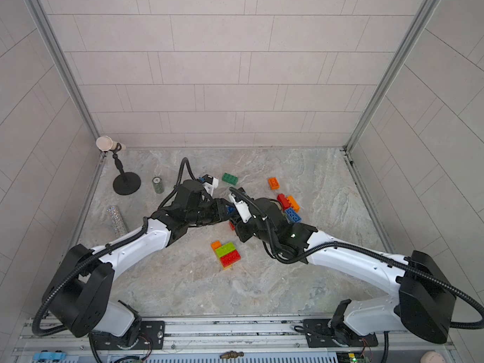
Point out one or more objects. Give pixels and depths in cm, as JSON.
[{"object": "small orange lego brick", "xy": [274, 185], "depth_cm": 106.4}, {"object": "brass fitting", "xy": [231, 354], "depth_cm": 69.4}, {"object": "long orange lego brick", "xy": [294, 203], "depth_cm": 100.4}, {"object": "black microphone stand", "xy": [127, 183], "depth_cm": 106.6}, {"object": "green camouflage can", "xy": [157, 181], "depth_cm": 100.7}, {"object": "dark green lego brick", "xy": [229, 178], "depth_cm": 108.7}]
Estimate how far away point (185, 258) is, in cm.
88.3
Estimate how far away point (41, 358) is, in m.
0.681
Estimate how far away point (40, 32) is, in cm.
81.6
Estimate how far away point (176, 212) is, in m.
0.663
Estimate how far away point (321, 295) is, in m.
0.812
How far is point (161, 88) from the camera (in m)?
1.007
